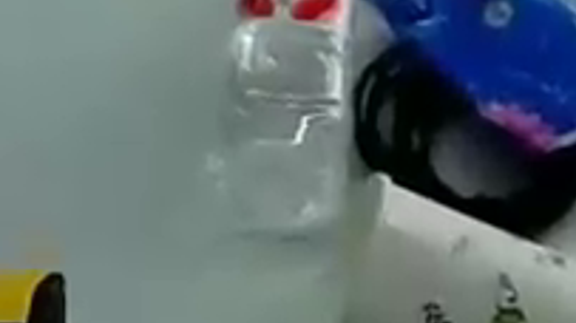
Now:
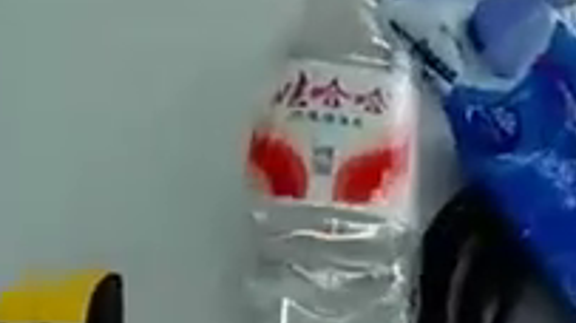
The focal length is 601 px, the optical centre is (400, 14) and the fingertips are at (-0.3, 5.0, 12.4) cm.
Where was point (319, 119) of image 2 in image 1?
out of view
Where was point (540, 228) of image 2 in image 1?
[448, 60]
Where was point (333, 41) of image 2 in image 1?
out of view
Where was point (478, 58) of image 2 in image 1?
out of view
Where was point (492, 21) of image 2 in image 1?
out of view
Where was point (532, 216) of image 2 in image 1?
[441, 53]
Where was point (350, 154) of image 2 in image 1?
out of view
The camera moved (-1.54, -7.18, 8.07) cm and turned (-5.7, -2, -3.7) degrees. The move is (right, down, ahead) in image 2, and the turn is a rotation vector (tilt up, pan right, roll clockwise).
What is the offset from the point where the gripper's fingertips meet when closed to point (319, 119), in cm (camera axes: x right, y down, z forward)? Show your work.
Match in image 1: out of view, so can't triangulate
Depth ≈ 16.4 cm
Right of the camera = (x − centre x) × depth ÷ focal length = (319 − 400) × 16.4 ÷ 601 = -2.2 cm
Down from the camera = (y − centre y) × depth ÷ focal length = (119 − 14) × 16.4 ÷ 601 = 2.9 cm
Offset = (right, down, depth) − fingertips = (-2.2, 2.9, 16.4) − (-0.3, 5.0, 12.4) = (-1.9, -2.1, 4.0) cm
Would the fingertips close on that exact spot? no
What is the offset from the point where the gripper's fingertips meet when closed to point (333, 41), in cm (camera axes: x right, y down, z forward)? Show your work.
Match in image 1: out of view, so can't triangulate
Depth ≈ 18.9 cm
Right of the camera = (x − centre x) × depth ÷ focal length = (333 − 400) × 18.9 ÷ 601 = -2.1 cm
Down from the camera = (y − centre y) × depth ÷ focal length = (41 − 14) × 18.9 ÷ 601 = 0.8 cm
Offset = (right, down, depth) − fingertips = (-2.1, 0.8, 18.9) − (-0.3, 5.0, 12.4) = (-1.8, -4.2, 6.5) cm
Would the fingertips close on that exact spot? no
